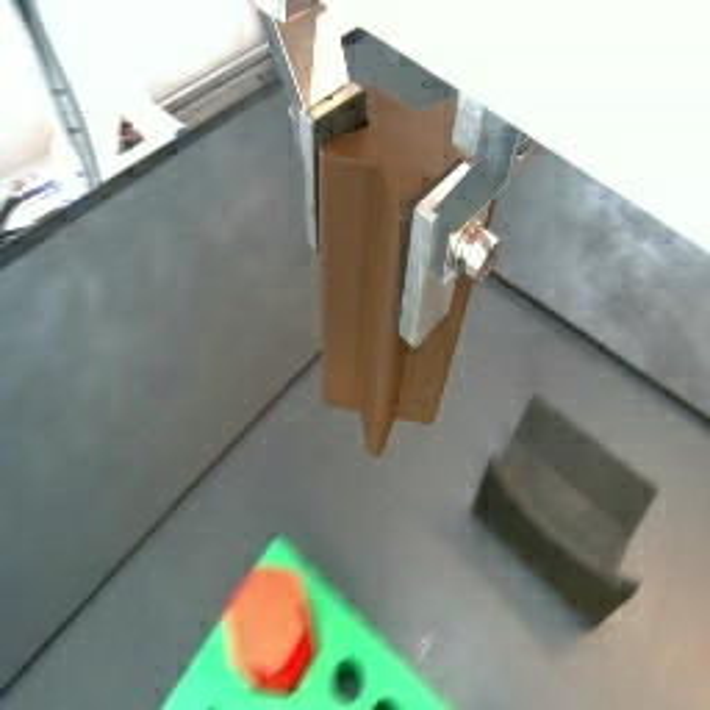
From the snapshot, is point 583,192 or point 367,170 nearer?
point 367,170

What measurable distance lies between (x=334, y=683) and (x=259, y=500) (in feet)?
0.507

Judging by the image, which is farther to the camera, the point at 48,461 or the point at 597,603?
the point at 48,461

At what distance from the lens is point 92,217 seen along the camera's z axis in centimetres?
37.7

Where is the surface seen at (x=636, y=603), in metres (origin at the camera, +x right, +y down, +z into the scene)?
(0.247, 0.157, 0.366)

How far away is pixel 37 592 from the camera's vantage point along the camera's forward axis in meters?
0.354

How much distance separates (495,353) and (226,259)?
308 mm

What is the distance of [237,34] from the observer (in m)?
0.940

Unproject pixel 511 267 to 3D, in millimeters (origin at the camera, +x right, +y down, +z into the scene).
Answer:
(206, -85, 541)

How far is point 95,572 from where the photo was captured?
377mm

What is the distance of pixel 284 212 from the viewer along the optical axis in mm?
475

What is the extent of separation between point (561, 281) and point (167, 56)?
785 mm

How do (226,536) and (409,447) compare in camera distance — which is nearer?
(226,536)

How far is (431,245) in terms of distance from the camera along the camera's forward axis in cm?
11.1

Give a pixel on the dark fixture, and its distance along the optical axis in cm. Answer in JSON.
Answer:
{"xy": [569, 500], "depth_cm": 40.4}

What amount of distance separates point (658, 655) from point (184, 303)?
469mm

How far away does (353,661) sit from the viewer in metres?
0.307

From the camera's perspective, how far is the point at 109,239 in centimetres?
38.5

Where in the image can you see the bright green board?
(298, 703)
